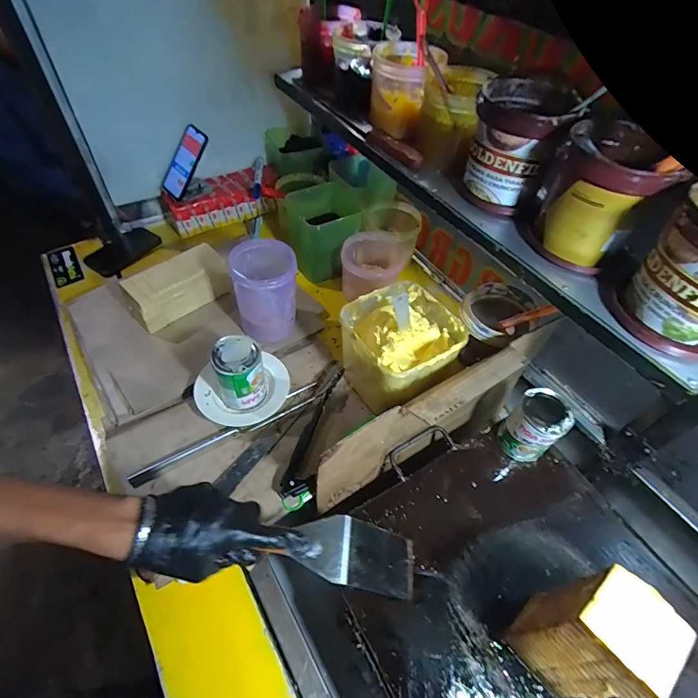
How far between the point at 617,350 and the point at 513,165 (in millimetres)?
258

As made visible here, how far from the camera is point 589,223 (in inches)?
17.68

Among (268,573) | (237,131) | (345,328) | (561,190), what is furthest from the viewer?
(237,131)

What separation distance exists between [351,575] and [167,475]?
298mm

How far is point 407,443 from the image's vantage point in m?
0.642

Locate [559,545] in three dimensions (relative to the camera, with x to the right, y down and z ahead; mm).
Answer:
(296, 276, 561)

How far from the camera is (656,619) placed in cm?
35.9

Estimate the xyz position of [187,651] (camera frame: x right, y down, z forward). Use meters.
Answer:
(-0.187, 0.351, 0.464)

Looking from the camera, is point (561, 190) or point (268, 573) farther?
point (268, 573)

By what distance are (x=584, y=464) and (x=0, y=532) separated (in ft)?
2.788

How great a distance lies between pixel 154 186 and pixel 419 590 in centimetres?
96.0

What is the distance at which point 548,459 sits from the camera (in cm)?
63.5

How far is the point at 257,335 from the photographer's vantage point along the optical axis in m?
0.734

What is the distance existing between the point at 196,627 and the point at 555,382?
0.669 metres

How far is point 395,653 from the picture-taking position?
0.482 metres

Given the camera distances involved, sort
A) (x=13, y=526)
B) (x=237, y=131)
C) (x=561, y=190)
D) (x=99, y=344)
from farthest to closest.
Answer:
(x=237, y=131), (x=99, y=344), (x=561, y=190), (x=13, y=526)

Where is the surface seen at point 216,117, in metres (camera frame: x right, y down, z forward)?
(-0.267, -0.468, 0.807)

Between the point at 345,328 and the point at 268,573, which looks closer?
the point at 268,573

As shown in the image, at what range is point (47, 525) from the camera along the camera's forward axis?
13.77 inches

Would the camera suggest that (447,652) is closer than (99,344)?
Yes

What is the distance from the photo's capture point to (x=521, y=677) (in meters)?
0.473

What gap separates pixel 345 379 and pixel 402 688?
41.5cm

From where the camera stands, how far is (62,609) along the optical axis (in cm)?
129.9
